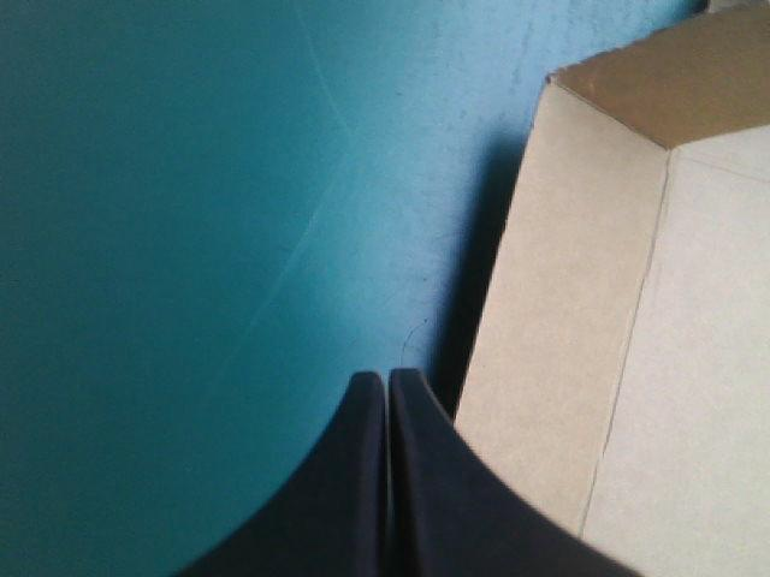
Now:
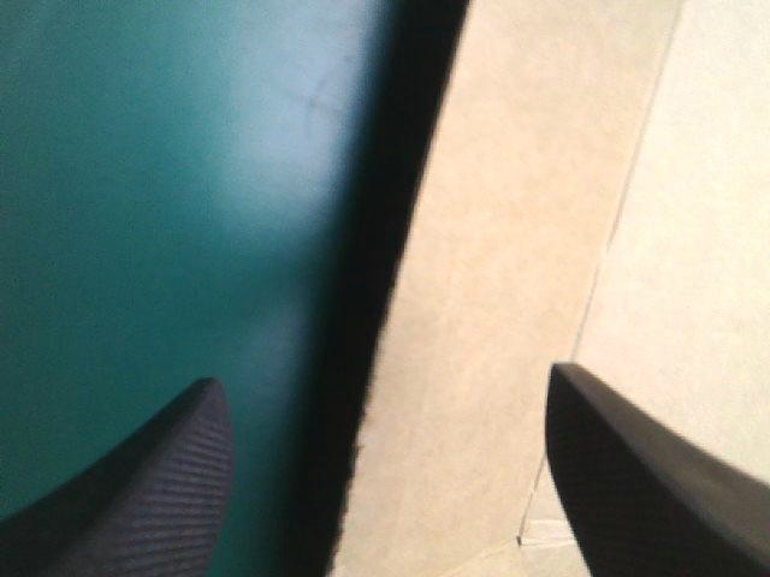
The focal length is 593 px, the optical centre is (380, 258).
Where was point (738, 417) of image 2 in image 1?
out of view
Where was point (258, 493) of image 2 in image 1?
out of view
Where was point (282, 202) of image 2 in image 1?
hidden
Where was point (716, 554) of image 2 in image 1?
on the gripper
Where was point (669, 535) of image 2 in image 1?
on the gripper
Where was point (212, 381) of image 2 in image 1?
on the gripper
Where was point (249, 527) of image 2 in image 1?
out of view
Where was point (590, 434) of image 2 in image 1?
on the gripper
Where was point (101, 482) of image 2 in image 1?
on the gripper
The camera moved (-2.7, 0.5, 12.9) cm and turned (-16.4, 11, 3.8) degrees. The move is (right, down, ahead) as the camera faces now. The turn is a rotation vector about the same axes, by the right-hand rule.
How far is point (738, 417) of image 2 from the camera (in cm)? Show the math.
Same point in image 1: out of view, so can't triangulate
Estimated depth: about 25.6 cm
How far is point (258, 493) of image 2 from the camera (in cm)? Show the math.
Same point in image 1: out of view, so can't triangulate
Estimated depth: about 19.4 cm
